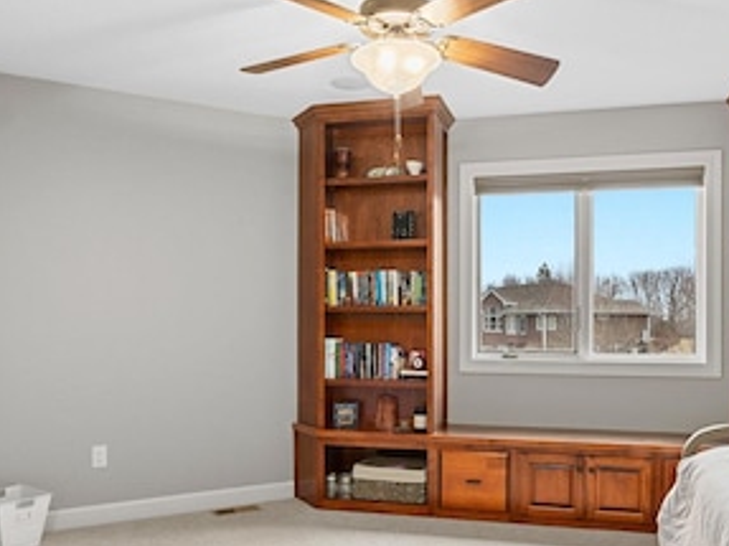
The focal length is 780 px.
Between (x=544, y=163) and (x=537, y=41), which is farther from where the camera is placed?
(x=544, y=163)

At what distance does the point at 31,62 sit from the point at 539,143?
2.91 m

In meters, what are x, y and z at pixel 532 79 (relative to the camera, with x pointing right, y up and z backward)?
(0.66, 0.73, -3.11)

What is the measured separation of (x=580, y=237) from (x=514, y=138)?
0.75m

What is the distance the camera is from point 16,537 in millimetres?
3890

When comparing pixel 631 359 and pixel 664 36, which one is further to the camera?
pixel 631 359

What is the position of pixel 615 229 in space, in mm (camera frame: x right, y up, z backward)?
(1571, 252, -4846)

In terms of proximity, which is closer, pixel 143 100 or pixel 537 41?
pixel 537 41

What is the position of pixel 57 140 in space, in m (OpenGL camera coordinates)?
(-1.71, 0.71, -4.54)

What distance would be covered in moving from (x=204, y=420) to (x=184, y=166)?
156 cm

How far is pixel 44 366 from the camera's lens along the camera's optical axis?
174 inches

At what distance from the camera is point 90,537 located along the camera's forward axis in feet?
13.5

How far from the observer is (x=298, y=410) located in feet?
16.6

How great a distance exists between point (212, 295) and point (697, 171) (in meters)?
3.04

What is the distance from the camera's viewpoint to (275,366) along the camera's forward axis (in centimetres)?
504

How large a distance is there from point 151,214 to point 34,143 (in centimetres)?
71

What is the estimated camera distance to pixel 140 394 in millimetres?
4627

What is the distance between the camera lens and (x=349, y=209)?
518cm

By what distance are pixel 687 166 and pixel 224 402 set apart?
10.4 ft

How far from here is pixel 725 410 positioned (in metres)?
4.47

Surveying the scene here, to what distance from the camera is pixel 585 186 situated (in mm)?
4909
